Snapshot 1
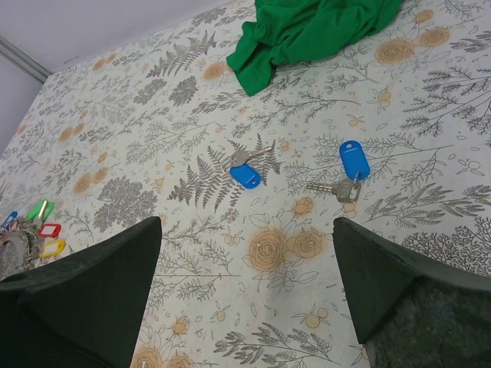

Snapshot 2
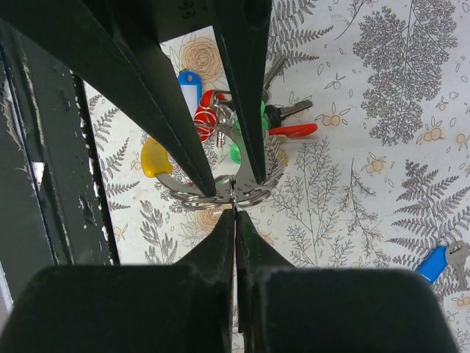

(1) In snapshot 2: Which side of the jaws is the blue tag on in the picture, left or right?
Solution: right
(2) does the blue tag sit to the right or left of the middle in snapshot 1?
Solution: right
